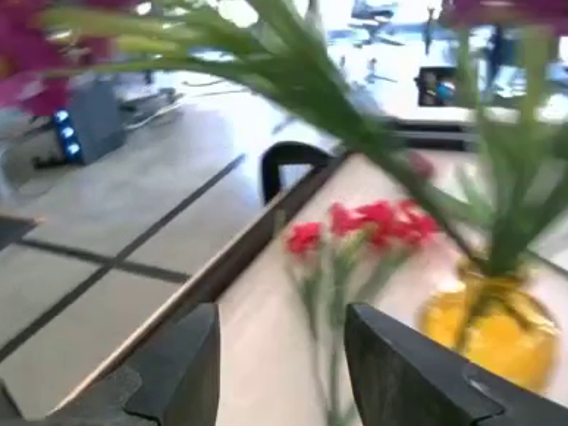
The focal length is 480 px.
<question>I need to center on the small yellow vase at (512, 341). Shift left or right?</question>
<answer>right</answer>
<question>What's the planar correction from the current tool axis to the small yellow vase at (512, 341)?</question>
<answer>0.120 metres right, 0.064 metres down</answer>
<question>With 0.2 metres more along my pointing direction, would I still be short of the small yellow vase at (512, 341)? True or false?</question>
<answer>false</answer>
